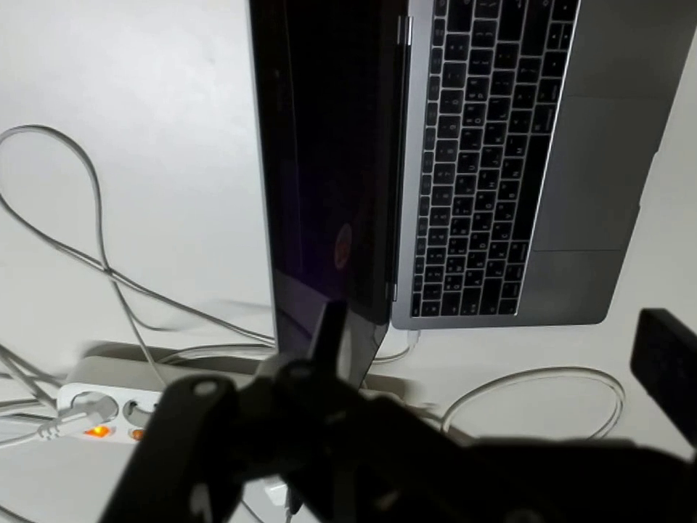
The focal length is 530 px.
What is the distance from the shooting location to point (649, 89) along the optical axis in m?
0.400

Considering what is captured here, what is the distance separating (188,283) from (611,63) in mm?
395

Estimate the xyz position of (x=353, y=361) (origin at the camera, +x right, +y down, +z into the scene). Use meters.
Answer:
(0.005, 0.078, 0.415)

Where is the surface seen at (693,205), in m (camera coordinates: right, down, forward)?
(0.311, -0.051, 0.456)

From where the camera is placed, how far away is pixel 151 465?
0.292 feet

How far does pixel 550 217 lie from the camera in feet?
1.492

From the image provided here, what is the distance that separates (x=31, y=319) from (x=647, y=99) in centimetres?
56.0

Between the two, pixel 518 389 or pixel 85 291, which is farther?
pixel 518 389

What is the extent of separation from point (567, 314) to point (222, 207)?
1.114 feet

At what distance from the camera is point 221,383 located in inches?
4.35

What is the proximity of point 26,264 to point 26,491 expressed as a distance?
30.1cm

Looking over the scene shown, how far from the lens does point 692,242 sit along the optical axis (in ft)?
1.564

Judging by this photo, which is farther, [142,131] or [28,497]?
[28,497]

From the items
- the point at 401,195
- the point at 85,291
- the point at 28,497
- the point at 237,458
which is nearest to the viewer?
the point at 237,458

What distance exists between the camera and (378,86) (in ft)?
1.215

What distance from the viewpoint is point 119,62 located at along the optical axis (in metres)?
0.396

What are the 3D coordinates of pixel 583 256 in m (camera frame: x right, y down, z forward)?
(0.218, -0.004, 0.476)

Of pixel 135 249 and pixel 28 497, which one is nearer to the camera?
pixel 135 249

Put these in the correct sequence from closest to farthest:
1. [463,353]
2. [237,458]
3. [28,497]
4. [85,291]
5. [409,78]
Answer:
[237,458] → [409,78] → [85,291] → [463,353] → [28,497]

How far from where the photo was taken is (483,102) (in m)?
0.403

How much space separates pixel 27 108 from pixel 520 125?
0.369m

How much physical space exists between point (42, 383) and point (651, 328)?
21.91 inches

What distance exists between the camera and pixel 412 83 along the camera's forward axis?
394 mm
